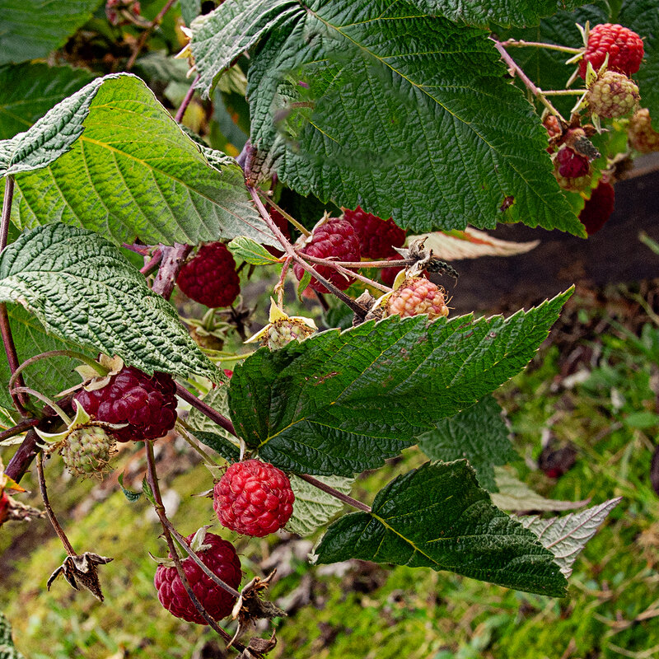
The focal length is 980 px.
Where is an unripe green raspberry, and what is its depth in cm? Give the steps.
Position in the image: (612, 95)
Opposite edges: (586, 98), (637, 92)
Size in pixels = √((637 − 586)² + (98 − 92)²) = 51 px
Actual size ≈ 1.4 cm
Distance = focal length × actual size / size in pixels = 980 × 1.4 / 51 = 26.9 cm
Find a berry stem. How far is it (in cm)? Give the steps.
Position in the image: (171, 545)
Opposite edges: (147, 441), (240, 651)
Size in pixels = √((240 − 147)² + (651 − 441)²) = 230 px
Actual size ≈ 5.6 cm
Distance = focal length × actual size / size in pixels = 980 × 5.6 / 230 = 23.9 cm
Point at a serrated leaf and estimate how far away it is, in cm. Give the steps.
Position in the image: (375, 385)
Opposite edges: (236, 430), (567, 296)
Size in pixels = √((567 − 236)² + (430 − 296)²) = 357 px
Actual size ≈ 8.0 cm
Distance = focal length × actual size / size in pixels = 980 × 8.0 / 357 = 22.0 cm
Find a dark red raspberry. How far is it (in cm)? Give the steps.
Position in the image: (134, 404)
Opposite edges: (76, 399), (175, 407)
Size in pixels = √((175 − 76)² + (407 − 399)²) = 99 px
Actual size ≈ 2.3 cm
Distance = focal length × actual size / size in pixels = 980 × 2.3 / 99 = 22.8 cm
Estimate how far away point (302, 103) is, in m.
0.260
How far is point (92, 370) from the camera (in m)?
0.230
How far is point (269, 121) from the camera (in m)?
0.259
